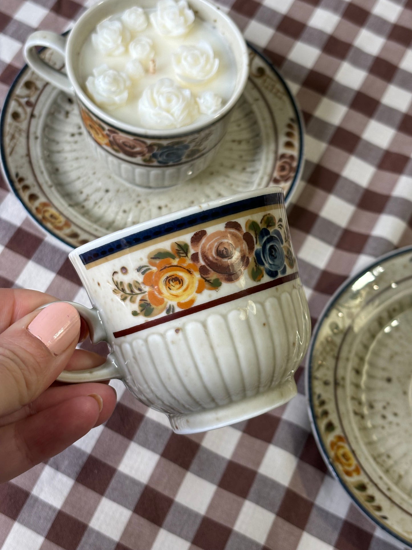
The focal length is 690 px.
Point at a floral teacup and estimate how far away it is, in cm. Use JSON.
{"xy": [200, 310], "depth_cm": 25.6}
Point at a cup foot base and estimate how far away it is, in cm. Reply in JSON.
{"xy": [233, 411], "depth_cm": 28.6}
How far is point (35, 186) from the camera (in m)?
0.346
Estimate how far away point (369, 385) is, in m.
0.359
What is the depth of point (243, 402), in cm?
28.7
